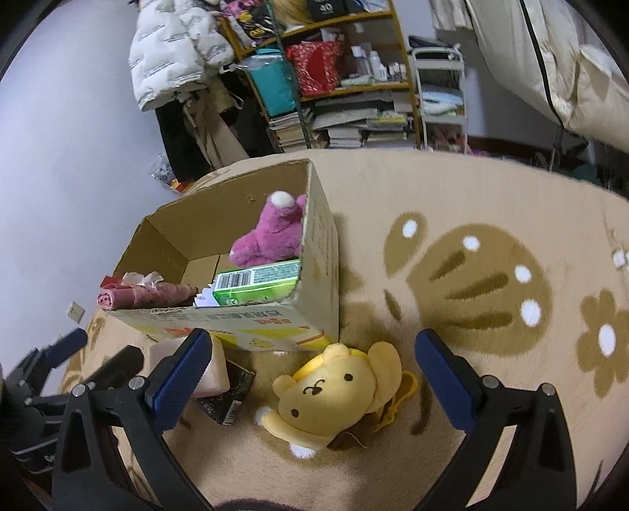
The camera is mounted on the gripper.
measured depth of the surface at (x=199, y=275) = 13 inches
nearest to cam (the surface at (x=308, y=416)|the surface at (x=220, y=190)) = the surface at (x=308, y=416)
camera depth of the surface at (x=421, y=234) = 10 inches
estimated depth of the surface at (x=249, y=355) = 9 inches
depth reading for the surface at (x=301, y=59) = 29 inches
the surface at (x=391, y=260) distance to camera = 10 inches
